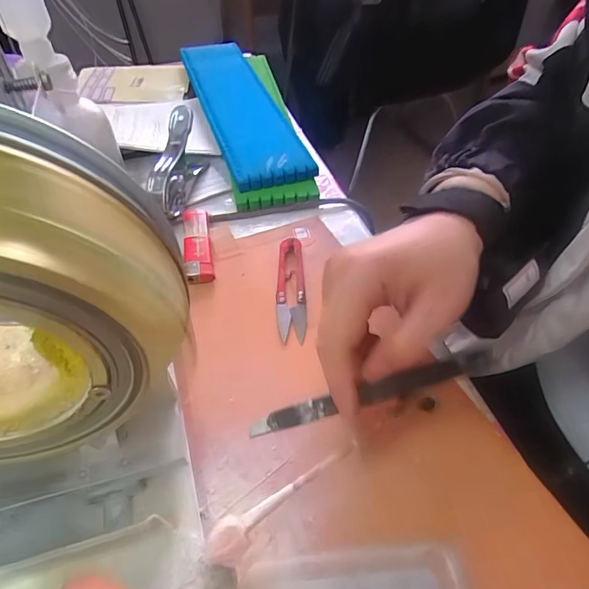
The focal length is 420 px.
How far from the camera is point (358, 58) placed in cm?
114.2

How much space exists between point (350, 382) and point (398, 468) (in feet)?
0.23

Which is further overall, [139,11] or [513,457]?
[139,11]

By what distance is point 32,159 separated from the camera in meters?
0.10

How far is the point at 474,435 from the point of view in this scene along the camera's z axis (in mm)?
252

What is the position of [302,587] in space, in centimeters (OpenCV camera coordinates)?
(0.4, 14.6, 19.9)

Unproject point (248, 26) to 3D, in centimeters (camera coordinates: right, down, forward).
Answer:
(-18.4, -103.9, 174.0)

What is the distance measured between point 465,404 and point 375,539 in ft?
0.34

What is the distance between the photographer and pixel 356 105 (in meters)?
1.29

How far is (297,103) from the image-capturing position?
1.80 metres

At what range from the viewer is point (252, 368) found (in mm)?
289

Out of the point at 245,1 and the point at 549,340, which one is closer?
the point at 549,340

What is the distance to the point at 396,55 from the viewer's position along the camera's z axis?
1162 millimetres

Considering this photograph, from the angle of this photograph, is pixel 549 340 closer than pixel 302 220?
Yes

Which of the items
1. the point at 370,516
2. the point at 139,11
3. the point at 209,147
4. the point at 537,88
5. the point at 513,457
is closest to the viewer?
the point at 370,516

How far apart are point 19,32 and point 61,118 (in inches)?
2.27

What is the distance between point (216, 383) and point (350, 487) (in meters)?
0.11

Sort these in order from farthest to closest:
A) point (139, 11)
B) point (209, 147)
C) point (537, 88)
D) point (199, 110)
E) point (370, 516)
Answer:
point (139, 11)
point (199, 110)
point (209, 147)
point (537, 88)
point (370, 516)

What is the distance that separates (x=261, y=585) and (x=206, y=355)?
14.9 centimetres

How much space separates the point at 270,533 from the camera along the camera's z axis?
21.6 centimetres

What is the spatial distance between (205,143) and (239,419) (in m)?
0.32

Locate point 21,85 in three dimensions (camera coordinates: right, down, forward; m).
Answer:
(-0.158, -0.120, 0.253)

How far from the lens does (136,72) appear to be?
599mm
